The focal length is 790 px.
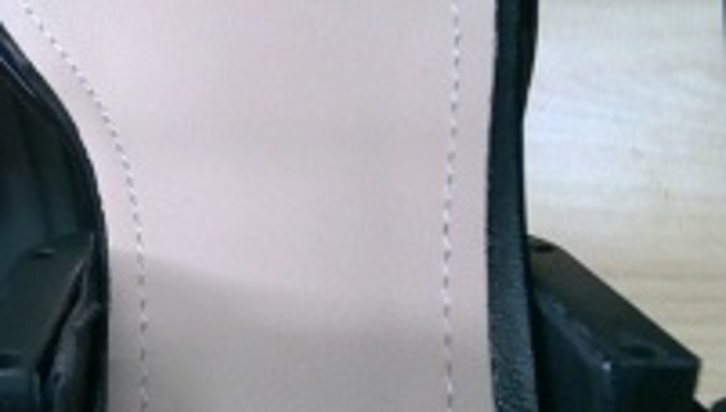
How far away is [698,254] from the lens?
1.329ft

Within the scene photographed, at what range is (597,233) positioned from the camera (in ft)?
1.349

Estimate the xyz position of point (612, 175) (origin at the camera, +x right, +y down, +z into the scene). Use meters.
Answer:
(0.120, -0.015, 0.417)

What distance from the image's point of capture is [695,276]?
40.3 cm

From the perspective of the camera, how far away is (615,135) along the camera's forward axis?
1.383 ft

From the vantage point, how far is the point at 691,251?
1.331ft

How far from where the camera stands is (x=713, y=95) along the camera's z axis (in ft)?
1.384

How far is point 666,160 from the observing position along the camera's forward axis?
1.367 feet

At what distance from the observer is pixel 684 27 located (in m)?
0.431

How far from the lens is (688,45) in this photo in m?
0.429
